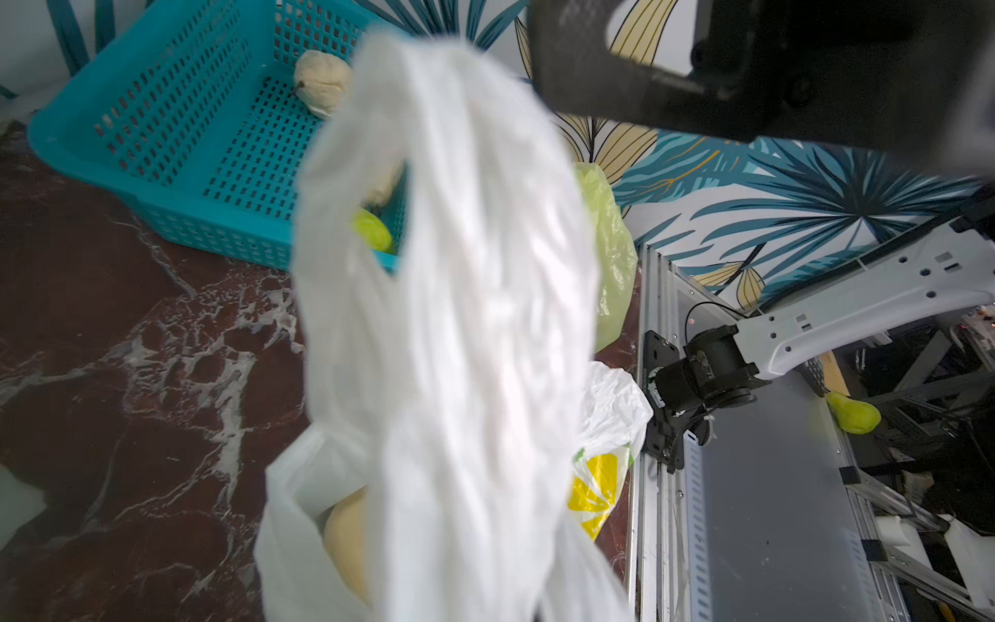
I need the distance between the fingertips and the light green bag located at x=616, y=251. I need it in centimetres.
approx. 30.2 cm

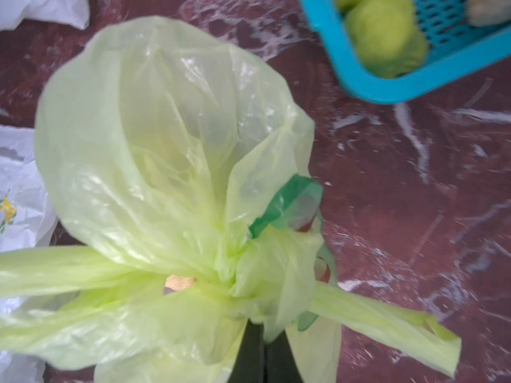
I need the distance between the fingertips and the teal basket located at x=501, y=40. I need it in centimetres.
approx. 19.4 cm

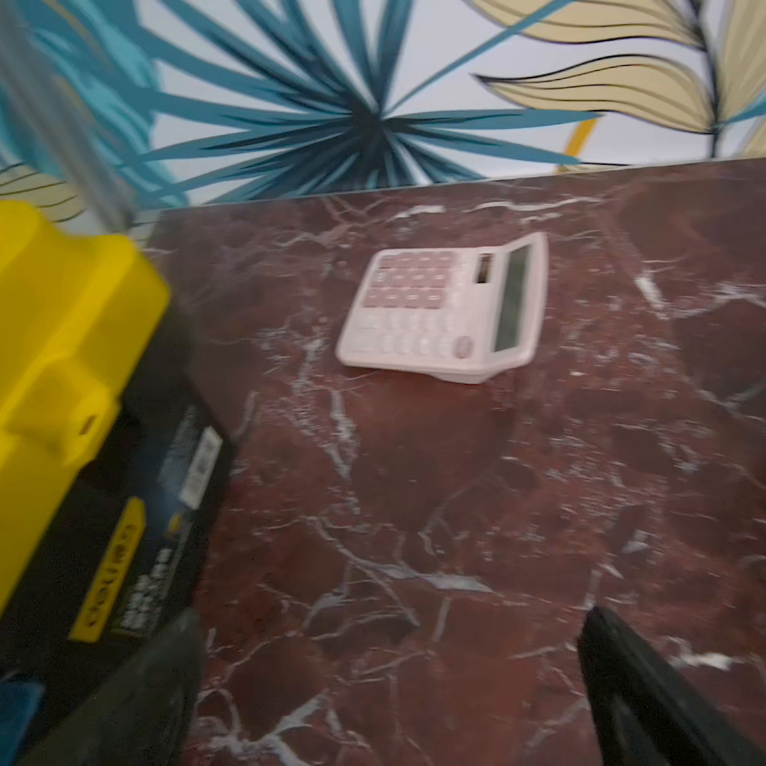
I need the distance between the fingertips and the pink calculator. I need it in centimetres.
approx. 25.2 cm

